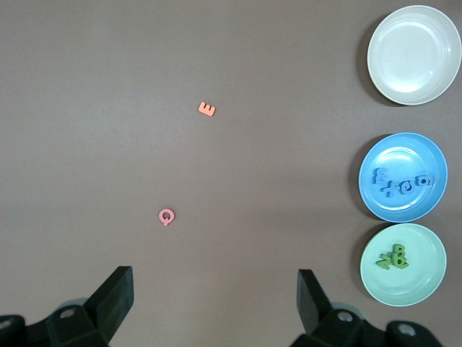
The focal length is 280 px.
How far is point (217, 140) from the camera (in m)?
0.612
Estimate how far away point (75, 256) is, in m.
0.635
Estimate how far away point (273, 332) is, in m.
0.666
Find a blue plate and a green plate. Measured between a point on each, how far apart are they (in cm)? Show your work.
Blue plate: pixel (390, 148), depth ~ 61.4 cm
Green plate: pixel (426, 277), depth ~ 64.7 cm
Difference across the image ~ 31.6 cm
Depth difference = 64.7 - 61.4 = 3.3 cm
Distance = sqrt(difference across the image**2 + depth difference**2) = sqrt(31.6**2 + 3.3**2) = 31.8 cm
